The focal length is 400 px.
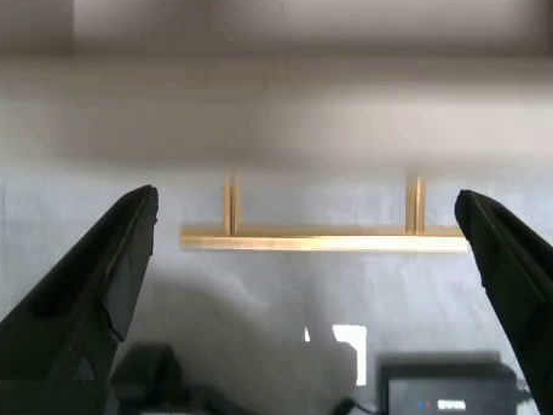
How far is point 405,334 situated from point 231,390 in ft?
0.931

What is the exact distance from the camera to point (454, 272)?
0.605 metres

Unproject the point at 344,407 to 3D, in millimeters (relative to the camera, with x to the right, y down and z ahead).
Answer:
(106, 313, 615)

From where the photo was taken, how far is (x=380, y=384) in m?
0.610

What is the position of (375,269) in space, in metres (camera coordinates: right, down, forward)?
(0.151, 0.094, 0.603)

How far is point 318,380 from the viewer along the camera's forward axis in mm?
607

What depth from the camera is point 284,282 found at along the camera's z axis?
0.603m

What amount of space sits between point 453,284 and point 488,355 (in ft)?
0.419

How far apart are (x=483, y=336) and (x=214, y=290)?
1.391 feet

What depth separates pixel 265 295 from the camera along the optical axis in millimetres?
605

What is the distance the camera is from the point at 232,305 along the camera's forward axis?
0.607 meters

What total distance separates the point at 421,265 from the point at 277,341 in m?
0.250

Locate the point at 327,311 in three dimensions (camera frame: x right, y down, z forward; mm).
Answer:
(77, 160, 605)

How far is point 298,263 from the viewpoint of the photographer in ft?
1.978

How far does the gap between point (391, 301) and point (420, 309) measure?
47 mm

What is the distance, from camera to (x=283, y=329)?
1.996 feet

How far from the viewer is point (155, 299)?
2.023 feet

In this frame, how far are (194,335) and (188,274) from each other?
95mm
